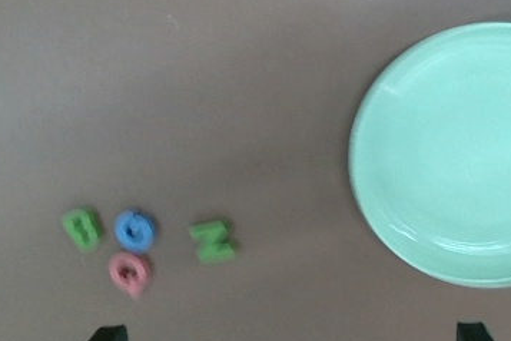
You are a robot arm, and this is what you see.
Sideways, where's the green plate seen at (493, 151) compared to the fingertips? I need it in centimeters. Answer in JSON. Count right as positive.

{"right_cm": 13.6}

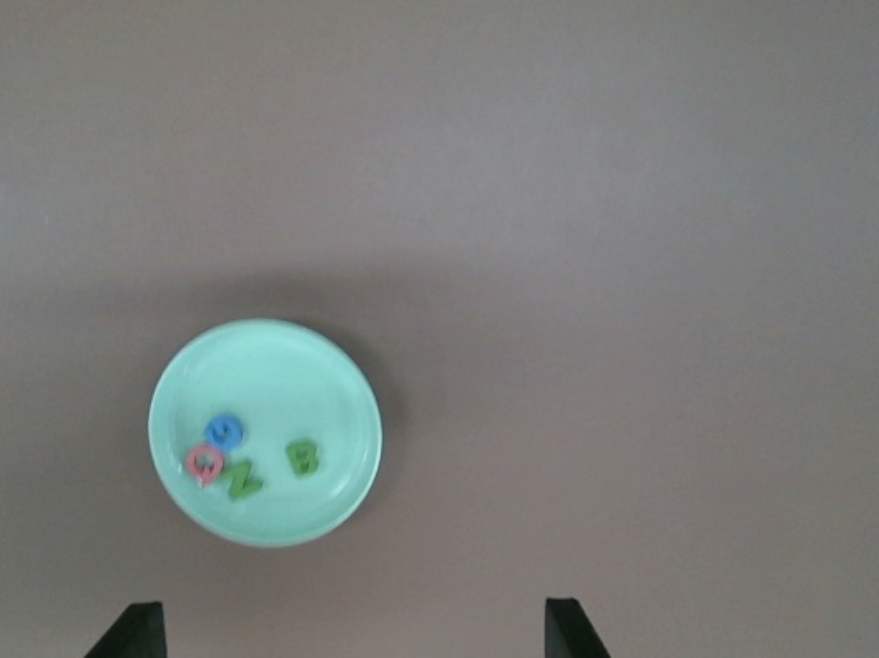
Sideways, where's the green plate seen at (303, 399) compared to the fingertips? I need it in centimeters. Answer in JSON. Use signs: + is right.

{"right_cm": -6.7}

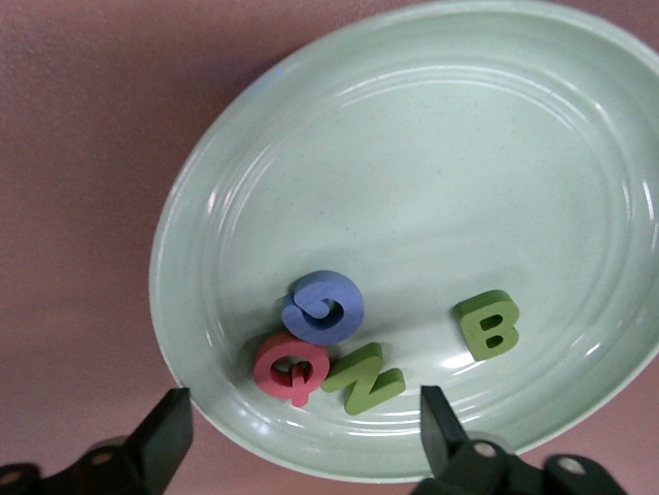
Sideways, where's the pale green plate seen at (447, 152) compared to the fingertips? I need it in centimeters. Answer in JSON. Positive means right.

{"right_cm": 5.1}

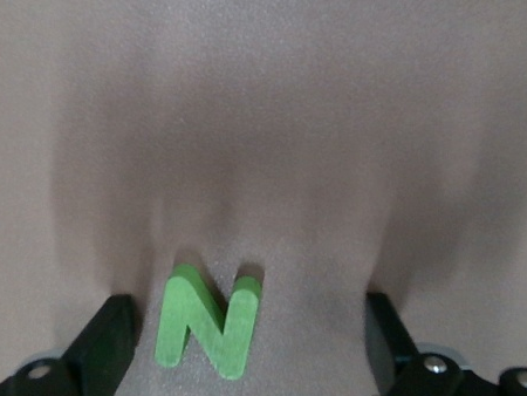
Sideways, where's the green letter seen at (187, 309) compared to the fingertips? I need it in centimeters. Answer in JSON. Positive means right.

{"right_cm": -1.7}

